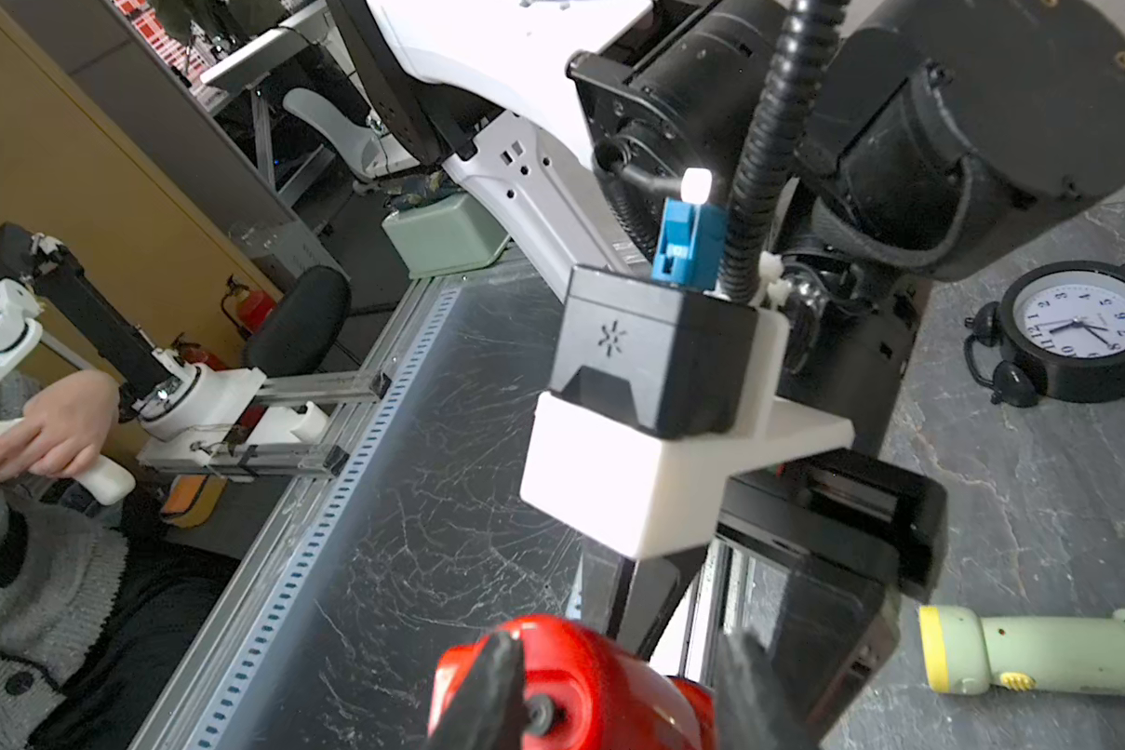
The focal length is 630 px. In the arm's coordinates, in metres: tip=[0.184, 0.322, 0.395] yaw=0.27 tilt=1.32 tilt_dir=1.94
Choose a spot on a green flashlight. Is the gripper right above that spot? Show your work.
Green flashlight: pixel (1041, 653)
Spot straight below the gripper: below the picture
Offset right in the picture ~ 0.123 m
Offset up in the picture ~ 0.105 m
Picture right, in the arm's axes = (cos(yaw), sin(yaw)) = (cos(0.27), sin(0.27)) = (0.964, 0.267)
Picture up, in the arm's axes = (-sin(yaw), cos(yaw)) = (-0.267, 0.964)
Move = offset right * picture right + offset up * picture up = 0.123 * (0.964, 0.267) + 0.105 * (-0.267, 0.964) = (0.091, 0.134) m
Target = tip + move = (0.184, 0.322) + (0.091, 0.134) = (0.275, 0.456) m
Length of the move = sqrt(0.091**2 + 0.134**2) = 0.162 m
Lined up (within 0.02 m)? 0.162 >= 0.02, so no
